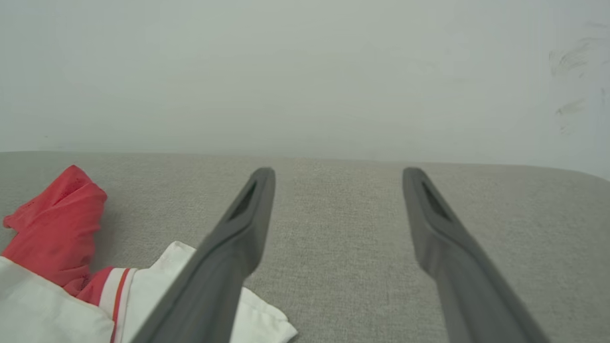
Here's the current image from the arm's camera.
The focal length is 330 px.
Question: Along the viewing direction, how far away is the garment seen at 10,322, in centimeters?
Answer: 23

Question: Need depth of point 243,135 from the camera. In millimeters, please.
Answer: 683

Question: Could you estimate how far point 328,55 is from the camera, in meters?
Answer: 0.57

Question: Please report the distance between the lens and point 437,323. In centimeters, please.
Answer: 23

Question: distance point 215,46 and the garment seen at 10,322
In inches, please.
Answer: 20

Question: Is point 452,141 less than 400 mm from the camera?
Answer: No

